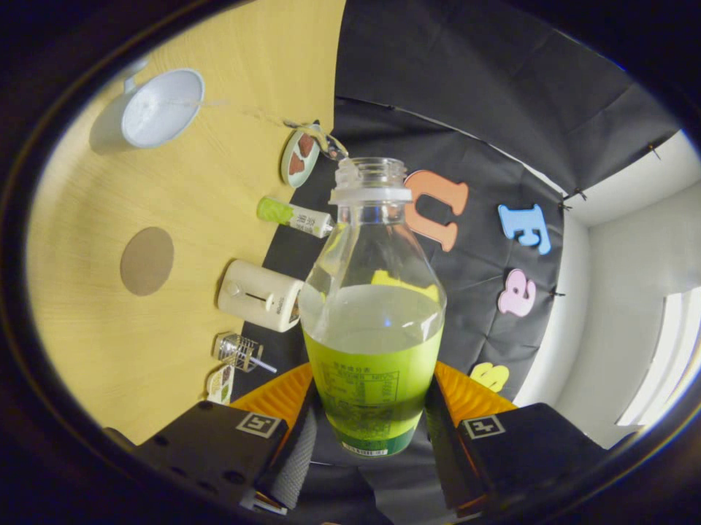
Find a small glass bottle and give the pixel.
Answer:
(242, 351)

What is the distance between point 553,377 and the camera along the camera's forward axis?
948 mm

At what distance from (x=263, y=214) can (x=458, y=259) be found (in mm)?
710

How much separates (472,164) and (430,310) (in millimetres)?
1057

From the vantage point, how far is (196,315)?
425 millimetres

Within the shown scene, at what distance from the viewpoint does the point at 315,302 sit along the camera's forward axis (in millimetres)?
92

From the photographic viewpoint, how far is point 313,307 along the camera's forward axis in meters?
0.092

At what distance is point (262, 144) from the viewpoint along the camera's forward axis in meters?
0.428

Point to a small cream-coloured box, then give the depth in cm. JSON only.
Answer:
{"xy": [259, 294], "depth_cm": 49.7}

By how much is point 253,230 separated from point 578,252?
6.261ft

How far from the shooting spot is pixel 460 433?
0.057 m

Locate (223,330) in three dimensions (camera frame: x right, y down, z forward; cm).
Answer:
(-37.7, 22.2, 58.8)

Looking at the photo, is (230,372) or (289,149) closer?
(289,149)

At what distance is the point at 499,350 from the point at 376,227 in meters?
1.097

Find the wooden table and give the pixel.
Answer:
(93, 321)

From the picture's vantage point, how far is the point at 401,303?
84 mm

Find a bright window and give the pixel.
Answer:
[670,350]

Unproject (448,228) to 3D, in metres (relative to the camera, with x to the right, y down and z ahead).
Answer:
(0.375, -0.153, 0.845)

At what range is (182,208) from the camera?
0.291 metres

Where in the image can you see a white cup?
(155, 109)

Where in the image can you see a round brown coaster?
(147, 260)

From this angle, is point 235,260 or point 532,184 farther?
point 532,184

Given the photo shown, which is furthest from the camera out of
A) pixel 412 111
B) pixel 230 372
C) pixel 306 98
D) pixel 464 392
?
pixel 412 111
